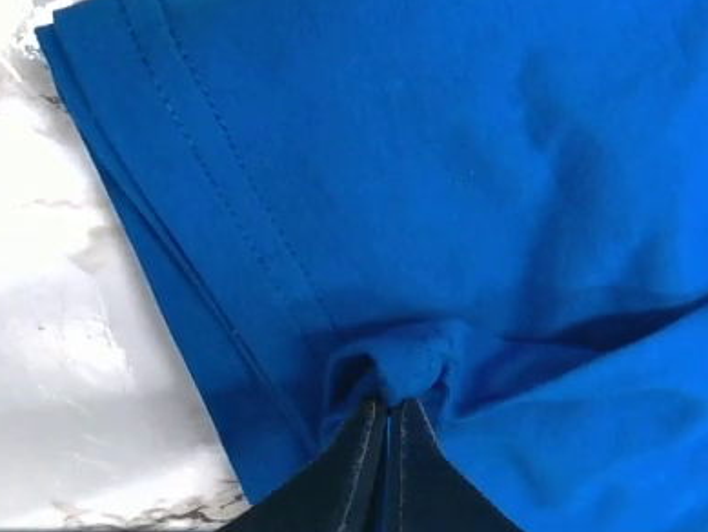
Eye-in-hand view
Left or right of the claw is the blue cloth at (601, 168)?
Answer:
right
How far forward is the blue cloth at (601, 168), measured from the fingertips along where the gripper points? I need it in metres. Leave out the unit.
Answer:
0.048
